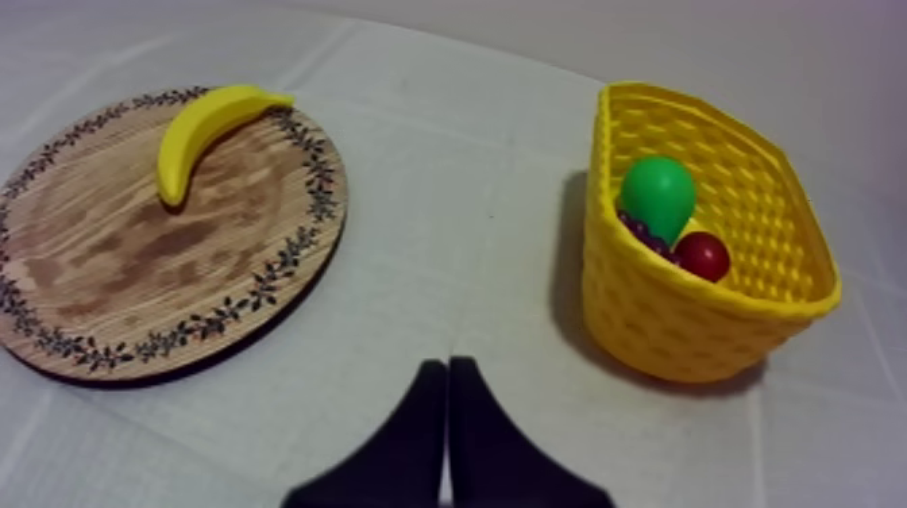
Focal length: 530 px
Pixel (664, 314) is 7.0 cm above the tabletop.
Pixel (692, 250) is 3.4 cm above the tabletop.
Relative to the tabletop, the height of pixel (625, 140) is 5.4 cm.
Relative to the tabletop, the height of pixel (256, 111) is 1.8 cm.
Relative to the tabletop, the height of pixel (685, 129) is 7.6 cm.
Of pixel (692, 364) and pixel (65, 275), pixel (692, 364) is higher.
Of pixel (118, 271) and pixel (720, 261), pixel (118, 271) is lower.
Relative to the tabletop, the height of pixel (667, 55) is 6.0 cm.
